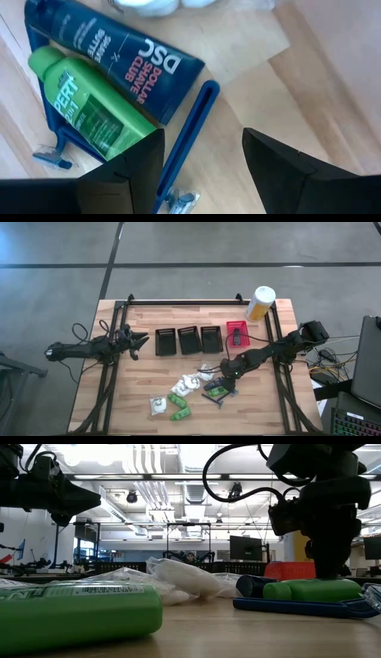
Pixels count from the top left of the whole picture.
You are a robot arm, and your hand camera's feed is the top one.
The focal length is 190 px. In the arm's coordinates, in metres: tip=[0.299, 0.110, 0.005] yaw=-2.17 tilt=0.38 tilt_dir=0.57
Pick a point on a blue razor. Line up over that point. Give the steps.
Blue razor: pixel (185, 142)
Where the gripper would land: (212, 133)
Gap right in the image ≈ -0.014 m
Gap up in the image ≈ -0.005 m
Image right, in the arm's axes = (cos(yaw), sin(yaw)) = (cos(-2.17), sin(-2.17)) = (-0.564, -0.826)
Image up, in the arm's axes = (-sin(yaw), cos(yaw)) = (0.826, -0.564)
Move = gap right × image right + gap up × image up = -0.014 × (-0.564, -0.826) + (-0.005) × (0.826, -0.564) = (0.004, 0.014) m
New position = tip + move = (0.299, 0.110) + (0.004, 0.014) = (0.303, 0.124) m
Length of the move = √(0.004² + 0.014²) = 0.015 m
Already lined up (within 0.02 m)? 0.015 < 0.02, so yes
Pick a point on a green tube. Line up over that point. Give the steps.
Green tube: pixel (89, 113)
Where the gripper would land: (212, 133)
Gap right in the image ≈ -0.069 m
Gap up in the image ≈ 0.012 m
Image right, in the arm's axes = (cos(yaw), sin(yaw)) = (cos(-2.17), sin(-2.17)) = (-0.564, -0.826)
Image up, in the arm's axes = (-sin(yaw), cos(yaw)) = (0.826, -0.564)
Move = gap right × image right + gap up × image up = -0.069 × (-0.564, -0.826) + 0.012 × (0.826, -0.564) = (0.049, 0.050) m
New position = tip + move = (0.299, 0.110) + (0.049, 0.050) = (0.348, 0.160) m
Length of the move = √(0.049² + 0.050²) = 0.070 m
Already lined up (within 0.02 m)? 0.070 ≥ 0.02, so no
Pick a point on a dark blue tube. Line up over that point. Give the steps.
Dark blue tube: pixel (119, 59)
Where the gripper would land: (212, 133)
Gap right in the image ≈ -0.048 m
Gap up in the image ≈ 0.044 m
Image right, in the arm's axes = (cos(yaw), sin(yaw)) = (cos(-2.17), sin(-2.17)) = (-0.564, -0.826)
Image up, in the arm's axes = (-sin(yaw), cos(yaw)) = (0.826, -0.564)
Move = gap right × image right + gap up × image up = -0.048 × (-0.564, -0.826) + 0.044 × (0.826, -0.564) = (0.063, 0.015) m
New position = tip + move = (0.299, 0.110) + (0.063, 0.015) = (0.362, 0.125) m
Length of the move = √(0.063² + 0.015²) = 0.065 m
Already lined up (within 0.02 m)? 0.065 ≥ 0.02, so no
